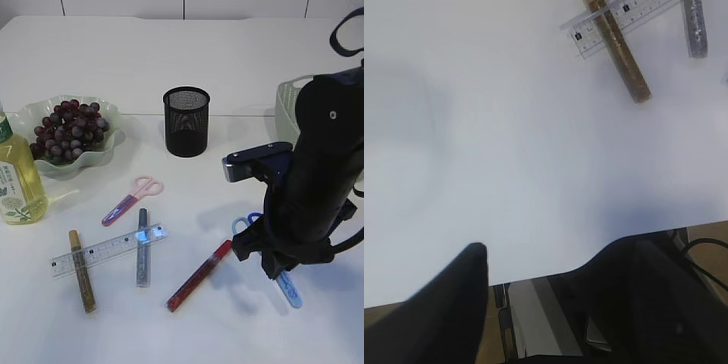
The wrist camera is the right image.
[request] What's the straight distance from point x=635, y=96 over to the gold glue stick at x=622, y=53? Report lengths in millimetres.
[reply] About 39 millimetres, straight-line.
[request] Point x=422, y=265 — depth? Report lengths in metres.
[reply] Somewhere near 0.328 metres.
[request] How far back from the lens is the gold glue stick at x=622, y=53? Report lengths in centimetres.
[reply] 32.8 centimetres, roughly.
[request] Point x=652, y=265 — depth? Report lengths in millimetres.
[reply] Close to 99 millimetres.
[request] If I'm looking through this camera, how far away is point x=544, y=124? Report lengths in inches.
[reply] 13.1 inches.
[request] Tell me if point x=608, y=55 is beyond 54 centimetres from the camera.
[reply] no
